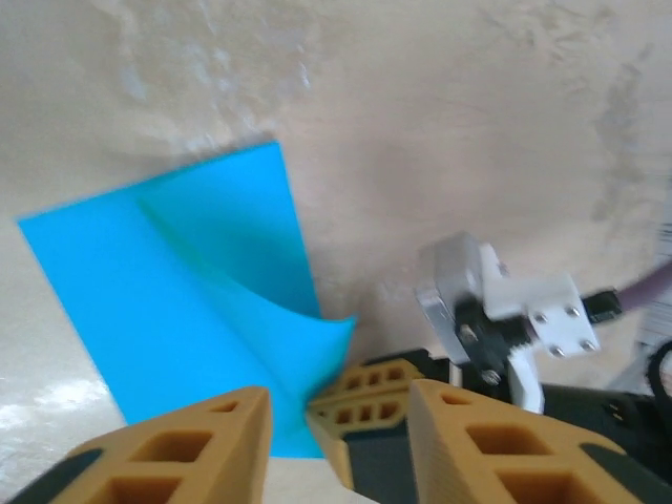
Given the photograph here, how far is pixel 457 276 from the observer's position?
0.148 metres

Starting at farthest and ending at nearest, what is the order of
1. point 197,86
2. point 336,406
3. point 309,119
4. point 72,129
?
point 336,406 → point 309,119 → point 197,86 → point 72,129

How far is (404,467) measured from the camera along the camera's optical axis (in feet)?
0.586

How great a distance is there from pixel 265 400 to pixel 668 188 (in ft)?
2.048

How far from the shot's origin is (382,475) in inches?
7.30

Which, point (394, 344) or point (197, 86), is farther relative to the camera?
point (394, 344)

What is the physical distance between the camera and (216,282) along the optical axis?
164 millimetres

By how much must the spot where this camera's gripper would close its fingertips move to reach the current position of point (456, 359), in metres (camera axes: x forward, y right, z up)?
(0.064, 0.047, -0.008)

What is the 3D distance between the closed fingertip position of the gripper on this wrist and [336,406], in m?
0.120

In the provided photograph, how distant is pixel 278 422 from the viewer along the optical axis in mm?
208

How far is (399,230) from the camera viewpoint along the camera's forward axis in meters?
0.234

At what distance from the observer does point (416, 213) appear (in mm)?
239

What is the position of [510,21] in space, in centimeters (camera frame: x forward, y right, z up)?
(25.4, 11.2, 14.3)

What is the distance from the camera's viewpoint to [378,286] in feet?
0.764

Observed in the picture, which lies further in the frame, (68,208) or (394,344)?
(394,344)

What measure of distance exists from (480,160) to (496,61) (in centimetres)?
6.1

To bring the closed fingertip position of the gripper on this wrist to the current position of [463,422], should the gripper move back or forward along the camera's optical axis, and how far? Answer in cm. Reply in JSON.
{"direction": "back", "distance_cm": 2.3}

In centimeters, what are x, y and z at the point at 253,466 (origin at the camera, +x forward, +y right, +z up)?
(7.8, -1.5, -4.2)

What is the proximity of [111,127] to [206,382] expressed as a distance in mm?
111

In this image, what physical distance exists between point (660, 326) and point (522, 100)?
20.03 inches

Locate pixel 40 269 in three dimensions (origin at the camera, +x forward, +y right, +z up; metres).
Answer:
(0.134, -0.097, -0.007)

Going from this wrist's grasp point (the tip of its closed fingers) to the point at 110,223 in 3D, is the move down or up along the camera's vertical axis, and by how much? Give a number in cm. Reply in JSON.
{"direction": "up", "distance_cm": 4.4}

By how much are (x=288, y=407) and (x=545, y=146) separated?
26.6 cm

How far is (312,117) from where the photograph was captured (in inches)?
7.24

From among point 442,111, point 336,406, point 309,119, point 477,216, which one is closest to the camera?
point 309,119

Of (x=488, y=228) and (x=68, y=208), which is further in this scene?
(x=488, y=228)
